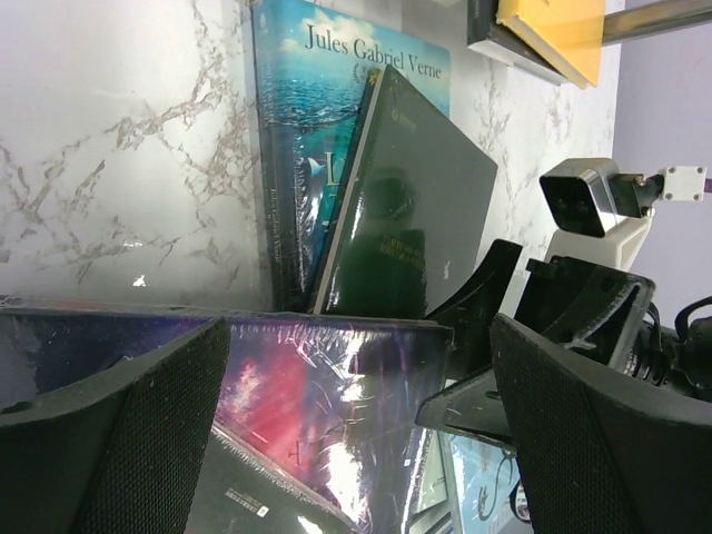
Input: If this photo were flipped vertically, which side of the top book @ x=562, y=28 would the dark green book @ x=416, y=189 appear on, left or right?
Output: Left.
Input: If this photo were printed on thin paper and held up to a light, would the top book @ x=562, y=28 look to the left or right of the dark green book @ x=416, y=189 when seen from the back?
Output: Left.
